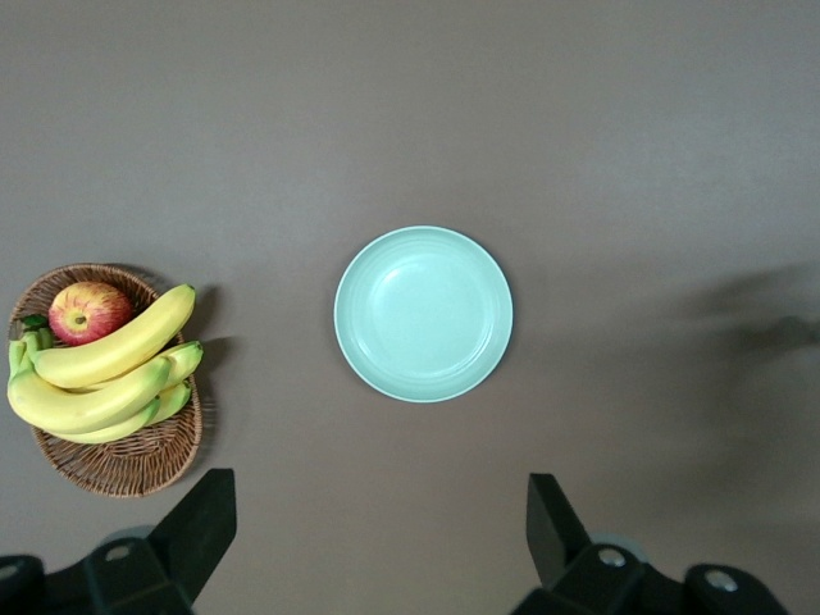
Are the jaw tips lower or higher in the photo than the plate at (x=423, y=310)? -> Lower.
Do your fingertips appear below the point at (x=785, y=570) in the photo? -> No.
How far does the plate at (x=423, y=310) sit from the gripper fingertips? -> 16.2 inches.
